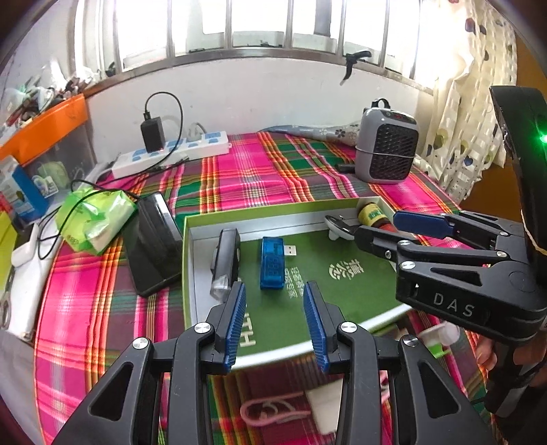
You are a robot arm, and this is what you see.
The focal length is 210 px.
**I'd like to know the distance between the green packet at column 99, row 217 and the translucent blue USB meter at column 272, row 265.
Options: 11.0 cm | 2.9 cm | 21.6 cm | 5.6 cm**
21.6 cm

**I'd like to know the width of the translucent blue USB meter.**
2.1 cm

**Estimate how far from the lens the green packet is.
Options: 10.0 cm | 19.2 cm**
19.2 cm

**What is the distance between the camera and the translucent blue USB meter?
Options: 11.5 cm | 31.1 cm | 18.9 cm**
18.9 cm

